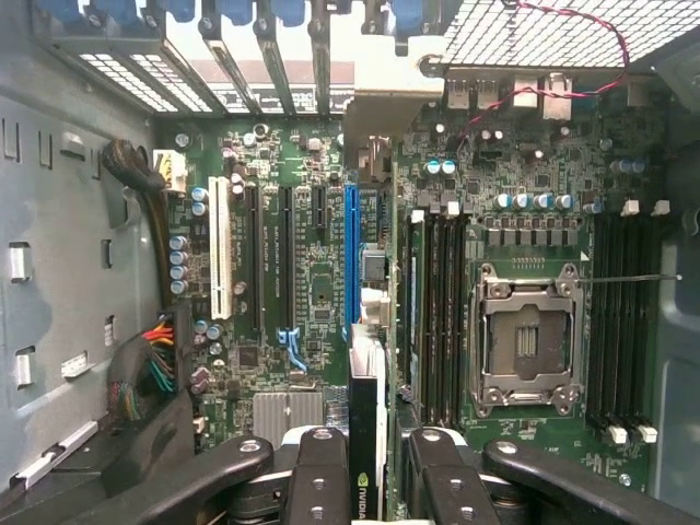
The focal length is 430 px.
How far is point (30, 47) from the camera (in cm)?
15.7
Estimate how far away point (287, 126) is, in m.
0.27
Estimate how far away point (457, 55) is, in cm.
22.2
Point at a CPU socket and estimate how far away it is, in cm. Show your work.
Pixel: (526, 322)
Opposite edges: (526, 279), (526, 405)
Apparent size = 405 − 279 = 126 px
True size ≈ 8.4 cm
Depth = focal length × true size ÷ apparent size = 430 × 8.4 ÷ 126 = 28.7 cm
